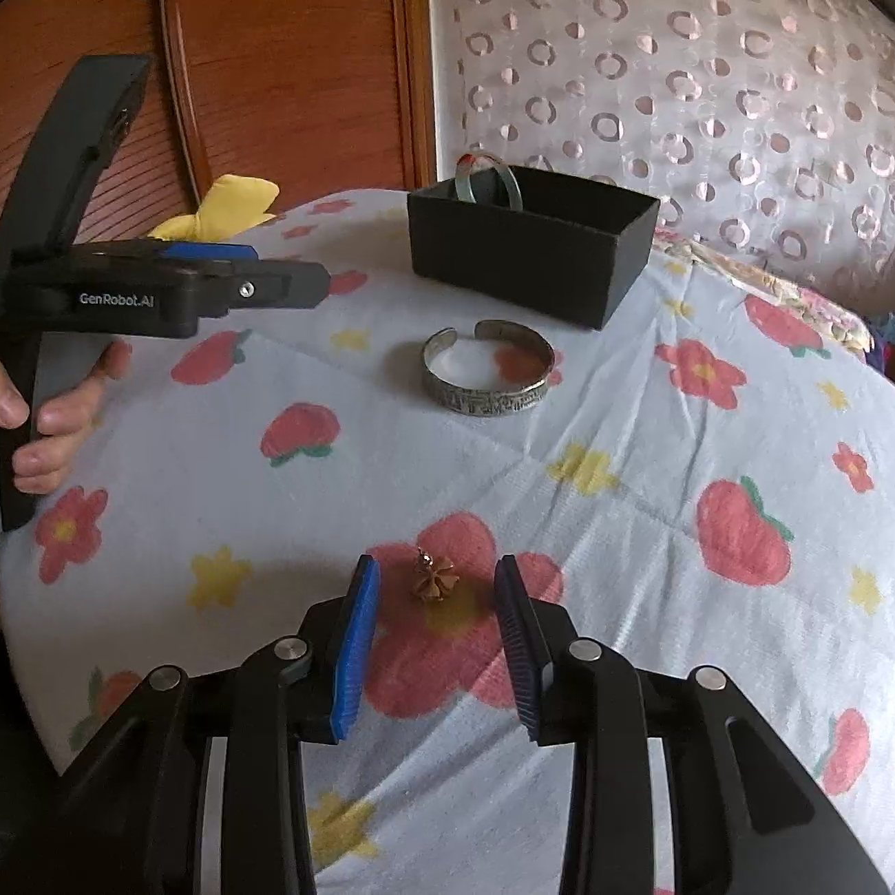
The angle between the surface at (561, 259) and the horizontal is 89 degrees.
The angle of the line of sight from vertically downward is 41 degrees.
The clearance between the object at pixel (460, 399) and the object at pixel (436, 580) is 2.5 inches.
